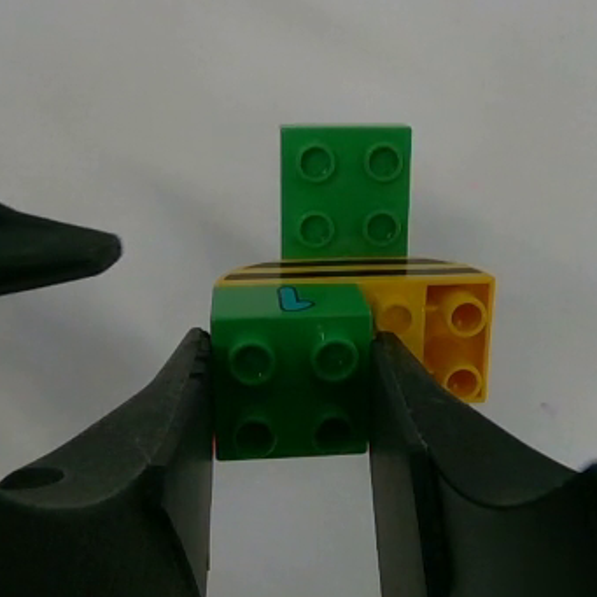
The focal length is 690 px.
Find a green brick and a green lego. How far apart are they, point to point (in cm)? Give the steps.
Green brick: pixel (289, 347), depth ≈ 13.4 cm
Green lego: pixel (344, 174), depth ≈ 16.4 cm
Difference across the image ≈ 3.9 cm
Depth difference = 16.4 - 13.4 = 3.0 cm
Distance = sqrt(difference across the image^2 + depth difference^2) = sqrt(3.9^2 + 3.0^2) = 4.9 cm
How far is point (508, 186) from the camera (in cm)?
32.6
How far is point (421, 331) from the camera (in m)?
0.15
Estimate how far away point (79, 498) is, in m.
0.06
